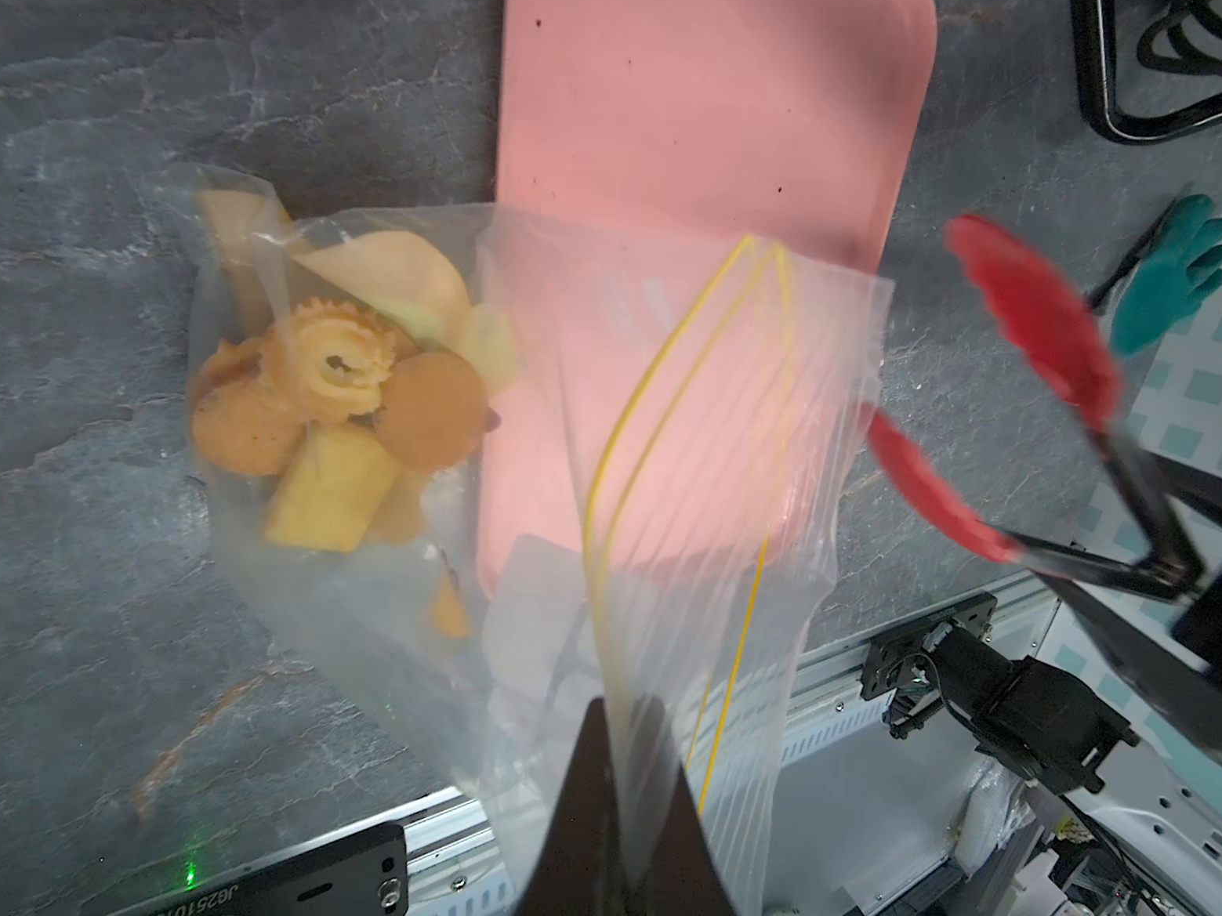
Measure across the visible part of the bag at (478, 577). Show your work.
Actual size ~ 28.4 cm
Endpoints: (453, 782), (525, 212)
Size in the image = sqrt((525 - 453)**2 + (782 - 212)**2) = 575 px
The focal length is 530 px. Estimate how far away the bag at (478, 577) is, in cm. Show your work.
Distance = focal length * actual size / size in the image = 530 * 28.4 / 575 = 26.2 cm
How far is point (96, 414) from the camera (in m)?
0.174
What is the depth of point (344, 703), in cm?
25.4
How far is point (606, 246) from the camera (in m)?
0.231
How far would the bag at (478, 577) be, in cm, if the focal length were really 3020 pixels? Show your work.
Distance = focal length * actual size / size in the image = 3020 * 28.4 / 575 = 149.2 cm
